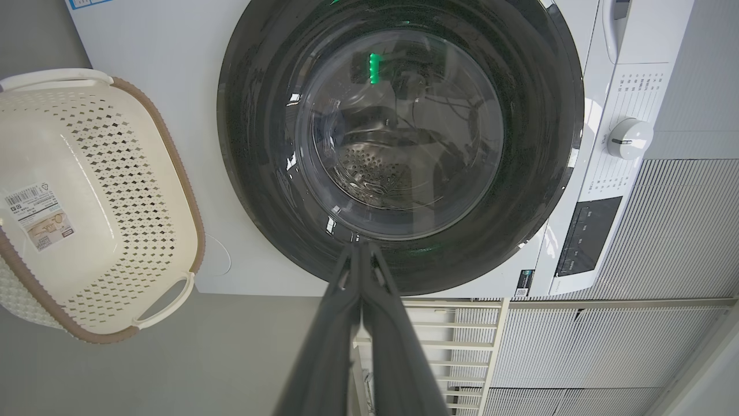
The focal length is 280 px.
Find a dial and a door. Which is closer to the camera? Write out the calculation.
Dial: pixel (629, 138), depth: about 32.7 cm
Door: pixel (260, 144), depth: about 36.4 cm
Compare the depths: 32.7 < 36.4
Closer to the camera: dial
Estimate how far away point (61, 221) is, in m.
0.351
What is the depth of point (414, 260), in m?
0.424
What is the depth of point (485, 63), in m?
0.324
